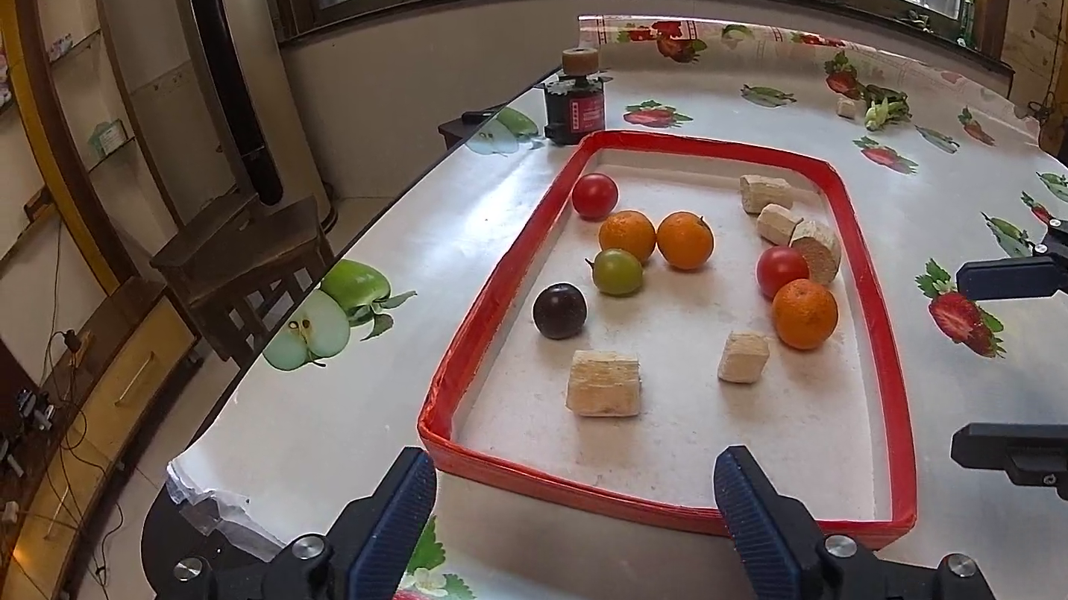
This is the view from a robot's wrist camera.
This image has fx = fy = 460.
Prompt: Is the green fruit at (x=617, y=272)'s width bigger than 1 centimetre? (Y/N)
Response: Y

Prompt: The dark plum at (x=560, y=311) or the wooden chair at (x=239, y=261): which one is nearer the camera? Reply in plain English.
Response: The closer one is the dark plum.

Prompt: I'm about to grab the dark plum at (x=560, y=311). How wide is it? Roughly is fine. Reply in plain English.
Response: 3 centimetres, roughly.

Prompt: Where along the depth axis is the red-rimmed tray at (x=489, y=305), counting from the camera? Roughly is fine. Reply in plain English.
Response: It's roughly 23 centimetres from the lens.

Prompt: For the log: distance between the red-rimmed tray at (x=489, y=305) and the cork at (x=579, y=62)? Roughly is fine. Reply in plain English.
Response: The distance is about 28 centimetres.

